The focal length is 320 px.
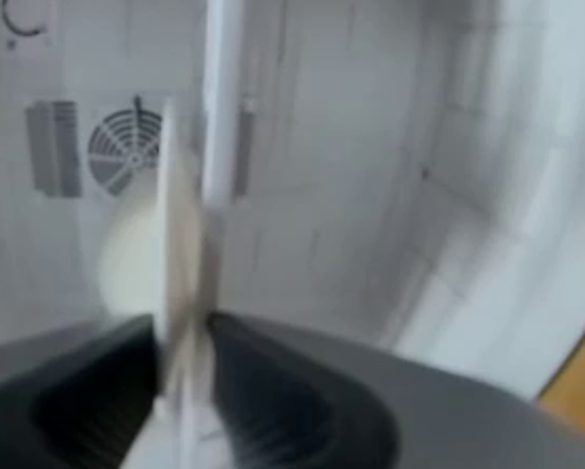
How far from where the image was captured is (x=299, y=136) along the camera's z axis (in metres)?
0.26

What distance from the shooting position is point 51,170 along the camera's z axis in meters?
0.21

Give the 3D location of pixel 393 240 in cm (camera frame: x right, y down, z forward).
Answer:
(10.0, 0.8, 33.5)

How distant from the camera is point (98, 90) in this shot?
0.19 m

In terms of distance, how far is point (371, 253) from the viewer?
13.94 inches

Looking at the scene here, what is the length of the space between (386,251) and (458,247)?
0.09 m

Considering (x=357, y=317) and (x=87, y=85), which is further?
(x=357, y=317)

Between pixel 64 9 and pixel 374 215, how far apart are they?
32.9 cm

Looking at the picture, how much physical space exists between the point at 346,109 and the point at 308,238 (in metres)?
0.12

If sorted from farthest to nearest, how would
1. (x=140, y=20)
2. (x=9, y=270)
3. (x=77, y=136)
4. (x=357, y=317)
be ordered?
(x=357, y=317)
(x=9, y=270)
(x=77, y=136)
(x=140, y=20)

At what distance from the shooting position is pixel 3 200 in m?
0.20

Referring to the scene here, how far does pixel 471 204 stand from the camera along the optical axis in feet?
0.80

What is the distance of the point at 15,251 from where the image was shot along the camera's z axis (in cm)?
23.1

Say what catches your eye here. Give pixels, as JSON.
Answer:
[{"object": "white plate", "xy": [179, 234]}]

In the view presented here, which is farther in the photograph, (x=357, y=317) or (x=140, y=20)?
(x=357, y=317)

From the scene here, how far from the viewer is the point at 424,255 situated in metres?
0.29

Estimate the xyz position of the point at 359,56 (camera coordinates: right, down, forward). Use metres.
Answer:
(0.062, -0.141, 0.245)

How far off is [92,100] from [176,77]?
7.1 cm
